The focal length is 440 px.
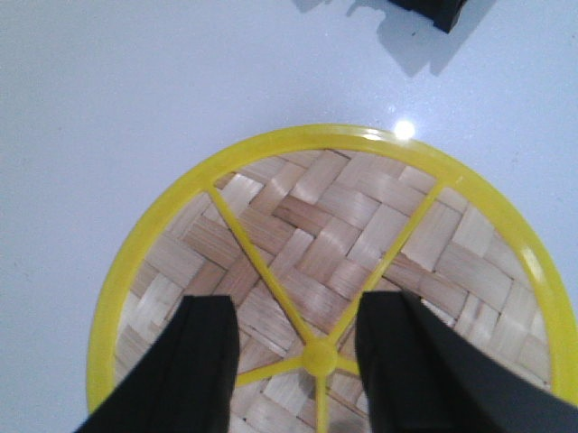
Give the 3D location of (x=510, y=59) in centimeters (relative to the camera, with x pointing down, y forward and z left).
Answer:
(-12.1, 37.0, -18.5)

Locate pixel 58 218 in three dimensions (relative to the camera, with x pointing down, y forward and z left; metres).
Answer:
(0.011, 0.379, 0.193)

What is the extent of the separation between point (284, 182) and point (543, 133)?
25.4 cm

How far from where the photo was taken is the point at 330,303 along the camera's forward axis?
0.179 metres

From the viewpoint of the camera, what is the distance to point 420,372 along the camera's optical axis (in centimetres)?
8.5

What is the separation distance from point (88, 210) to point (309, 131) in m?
0.247

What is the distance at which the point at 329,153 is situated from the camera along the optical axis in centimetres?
20.6

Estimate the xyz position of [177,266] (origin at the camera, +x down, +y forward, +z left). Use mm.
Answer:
(27, 197, 48)

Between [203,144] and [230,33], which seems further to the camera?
[230,33]

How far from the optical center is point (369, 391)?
9.6 cm

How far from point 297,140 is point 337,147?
0.019m

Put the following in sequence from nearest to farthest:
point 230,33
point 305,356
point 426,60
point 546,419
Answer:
point 546,419 → point 305,356 → point 426,60 → point 230,33

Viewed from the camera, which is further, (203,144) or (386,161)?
(203,144)

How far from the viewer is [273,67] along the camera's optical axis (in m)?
0.397

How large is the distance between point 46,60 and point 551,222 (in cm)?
45.9

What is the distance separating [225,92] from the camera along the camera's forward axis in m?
0.395

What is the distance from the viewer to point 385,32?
1.286 ft

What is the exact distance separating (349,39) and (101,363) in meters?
0.324

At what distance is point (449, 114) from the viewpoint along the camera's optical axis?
0.364 metres

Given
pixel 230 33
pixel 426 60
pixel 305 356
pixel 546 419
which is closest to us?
pixel 546 419

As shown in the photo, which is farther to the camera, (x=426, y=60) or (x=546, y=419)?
(x=426, y=60)

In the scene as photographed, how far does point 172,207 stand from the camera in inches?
8.15

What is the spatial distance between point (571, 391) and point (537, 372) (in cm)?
1.6
